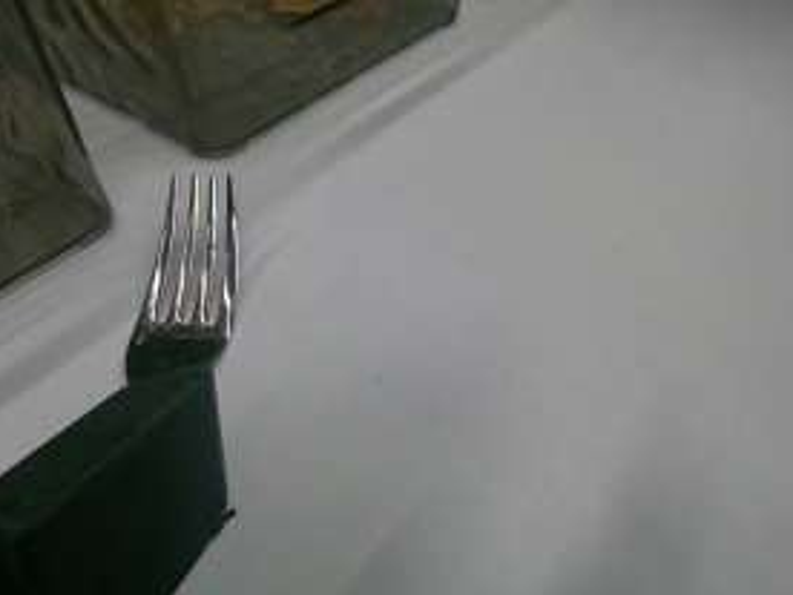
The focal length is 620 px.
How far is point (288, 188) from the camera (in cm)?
19.9
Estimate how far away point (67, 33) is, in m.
0.20
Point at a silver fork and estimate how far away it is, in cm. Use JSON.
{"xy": [185, 323], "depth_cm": 16.1}
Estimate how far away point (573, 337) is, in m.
0.17
